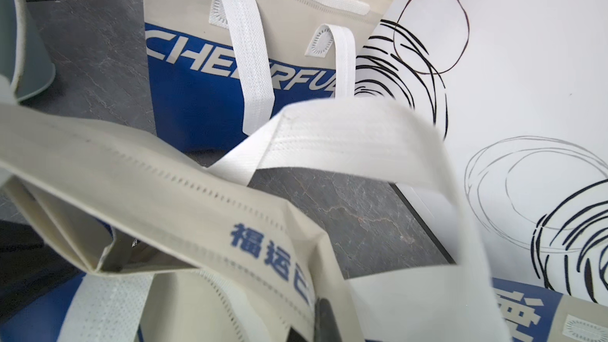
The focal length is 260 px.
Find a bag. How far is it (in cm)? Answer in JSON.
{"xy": [210, 109], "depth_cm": 28.2}
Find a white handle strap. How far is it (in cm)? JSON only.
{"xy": [233, 14], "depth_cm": 18.3}
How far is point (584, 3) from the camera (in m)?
0.301
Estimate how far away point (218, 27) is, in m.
0.212
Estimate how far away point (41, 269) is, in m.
0.114
